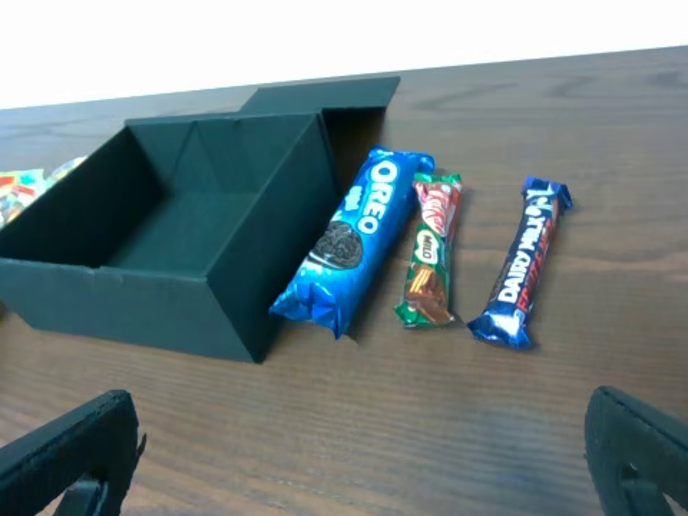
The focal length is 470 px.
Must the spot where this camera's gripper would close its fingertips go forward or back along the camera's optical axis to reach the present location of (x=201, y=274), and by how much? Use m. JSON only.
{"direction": "forward", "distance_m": 0.152}

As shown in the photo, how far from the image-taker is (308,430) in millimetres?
254

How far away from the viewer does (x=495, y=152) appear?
41.0 centimetres

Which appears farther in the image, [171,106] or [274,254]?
[171,106]

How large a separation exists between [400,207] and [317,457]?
0.174 m

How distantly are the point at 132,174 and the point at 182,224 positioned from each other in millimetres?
67

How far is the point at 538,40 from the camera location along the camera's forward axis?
20.49 inches

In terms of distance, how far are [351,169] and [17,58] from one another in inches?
26.24

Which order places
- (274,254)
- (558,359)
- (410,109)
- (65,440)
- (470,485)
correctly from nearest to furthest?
(65,440) < (470,485) < (558,359) < (274,254) < (410,109)

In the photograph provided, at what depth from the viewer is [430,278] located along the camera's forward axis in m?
0.280

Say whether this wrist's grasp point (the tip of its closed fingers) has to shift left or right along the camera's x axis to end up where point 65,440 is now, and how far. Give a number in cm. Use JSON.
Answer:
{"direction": "left", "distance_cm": 4.6}

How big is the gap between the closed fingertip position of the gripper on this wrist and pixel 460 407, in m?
0.167

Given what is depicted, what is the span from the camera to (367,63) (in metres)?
0.600

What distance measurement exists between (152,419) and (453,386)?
0.180m

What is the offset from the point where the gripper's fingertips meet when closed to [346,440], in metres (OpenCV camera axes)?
(-0.001, 0.062, 0.150)

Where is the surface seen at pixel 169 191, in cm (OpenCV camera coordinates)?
(-17.3, -6.7, 46.7)

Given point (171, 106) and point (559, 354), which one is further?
point (171, 106)

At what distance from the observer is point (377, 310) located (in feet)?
1.005

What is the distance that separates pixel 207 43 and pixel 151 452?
559mm

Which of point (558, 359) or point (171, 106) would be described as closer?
point (558, 359)

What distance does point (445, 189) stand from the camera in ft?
1.099

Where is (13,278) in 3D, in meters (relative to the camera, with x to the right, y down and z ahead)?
(-0.218, 0.014, 0.309)

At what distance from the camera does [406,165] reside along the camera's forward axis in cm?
34.3

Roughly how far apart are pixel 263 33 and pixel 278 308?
46.3 cm

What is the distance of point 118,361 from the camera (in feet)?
1.059

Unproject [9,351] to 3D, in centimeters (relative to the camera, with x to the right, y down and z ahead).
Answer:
(-25.4, 7.1, 35.6)

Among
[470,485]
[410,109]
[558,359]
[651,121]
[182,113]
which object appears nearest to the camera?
[470,485]
